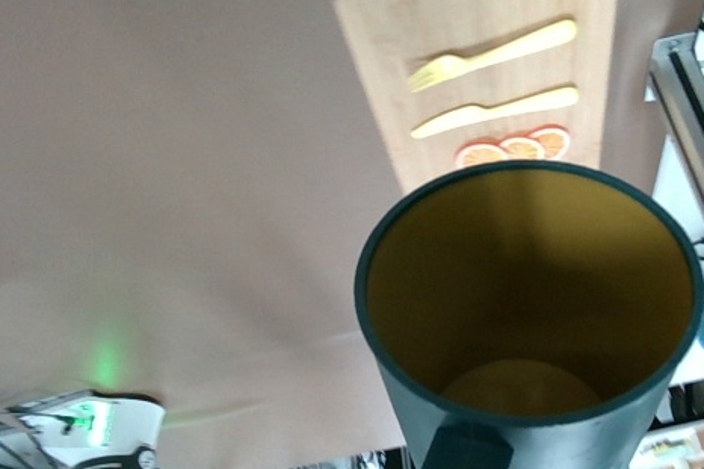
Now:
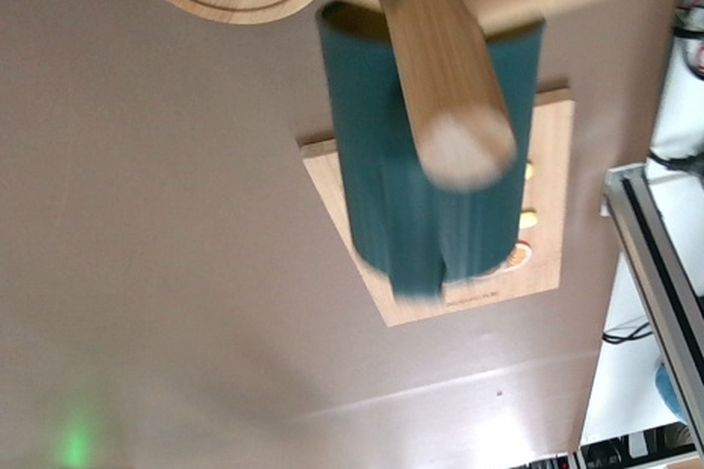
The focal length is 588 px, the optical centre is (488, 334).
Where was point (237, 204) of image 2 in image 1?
[265, 62]
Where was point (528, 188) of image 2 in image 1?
[569, 55]
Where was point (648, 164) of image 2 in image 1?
[699, 37]
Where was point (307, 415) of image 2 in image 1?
[333, 337]
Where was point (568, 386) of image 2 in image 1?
hidden
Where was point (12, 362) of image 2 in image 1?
[40, 249]
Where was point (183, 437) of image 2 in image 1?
[209, 356]
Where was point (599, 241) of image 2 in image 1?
[640, 136]
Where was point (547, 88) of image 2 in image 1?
out of view
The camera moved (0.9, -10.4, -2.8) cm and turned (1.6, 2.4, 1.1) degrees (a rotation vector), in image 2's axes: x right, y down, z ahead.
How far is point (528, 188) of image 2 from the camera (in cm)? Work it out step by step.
Same point in image 1: (569, 55)
Lens distortion: small
Corrected for the turn = (569, 55) rotated by (-1.6, -2.4, -1.1) degrees = (538, 75)
Disparity in y = 75 - 188 = -113 px
Pixels from centre = 75 - 334 = -259 px
Depth = (focal length × move down - pixels from centre × move ahead) / disparity = (588 × (-10.4) - (-259) × (-2.8)) / (-113) = (-6115.2 - 725.2) / (-113) = -6840.4 / (-113) = 60.5 cm
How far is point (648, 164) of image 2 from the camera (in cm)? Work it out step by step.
Same point in image 1: (699, 37)
Lens distortion: small
Corrected for the turn = (699, 37) rotated by (-1.6, -2.4, -1.1) degrees = (664, 58)
Disparity in y = 58 - 164 = -106 px
Pixels from centre = 58 - 334 = -276 px
Depth = (focal length × move down - pixels from centre × move ahead) / disparity = (588 × (-10.4) - (-276) × (-2.8)) / (-106) = (-6115.2 - 772.8) / (-106) = -6888 / (-106) = 65.0 cm
